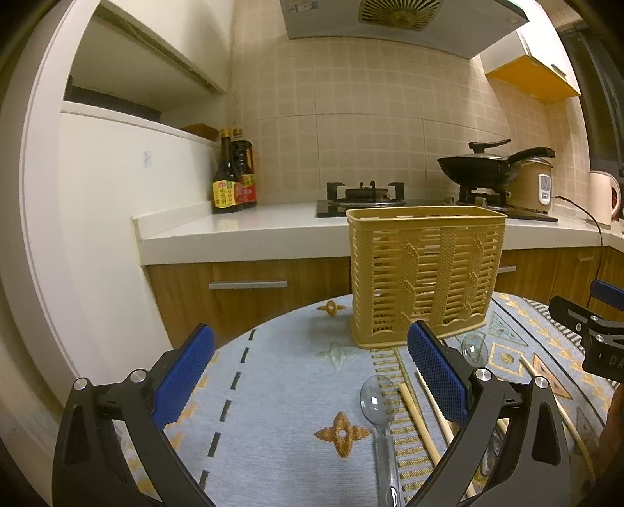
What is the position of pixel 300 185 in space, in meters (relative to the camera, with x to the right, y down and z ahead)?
(-0.048, -0.289, 0.914)

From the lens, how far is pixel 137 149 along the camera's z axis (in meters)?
0.353

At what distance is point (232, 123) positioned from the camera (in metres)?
0.837

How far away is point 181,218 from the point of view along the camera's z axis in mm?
537

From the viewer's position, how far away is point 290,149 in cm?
87.3

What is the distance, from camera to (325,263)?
0.385m

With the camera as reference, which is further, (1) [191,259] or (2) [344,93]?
(2) [344,93]

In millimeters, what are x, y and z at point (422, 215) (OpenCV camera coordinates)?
(137, -53, 273)

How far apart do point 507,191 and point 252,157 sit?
107.8cm

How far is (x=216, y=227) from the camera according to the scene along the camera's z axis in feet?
1.432

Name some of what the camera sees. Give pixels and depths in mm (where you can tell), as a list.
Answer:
- basket (425, 273): 223 mm
- clear spoon (377, 402)

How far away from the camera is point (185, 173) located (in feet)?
1.847

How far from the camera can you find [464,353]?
217mm

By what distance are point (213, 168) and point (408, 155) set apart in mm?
757

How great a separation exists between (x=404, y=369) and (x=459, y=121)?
3.593ft

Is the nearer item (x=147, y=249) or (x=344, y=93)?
(x=147, y=249)

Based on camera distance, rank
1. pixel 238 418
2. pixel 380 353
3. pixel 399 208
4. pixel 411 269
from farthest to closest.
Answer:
1. pixel 399 208
2. pixel 380 353
3. pixel 411 269
4. pixel 238 418

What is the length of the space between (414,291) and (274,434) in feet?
0.624
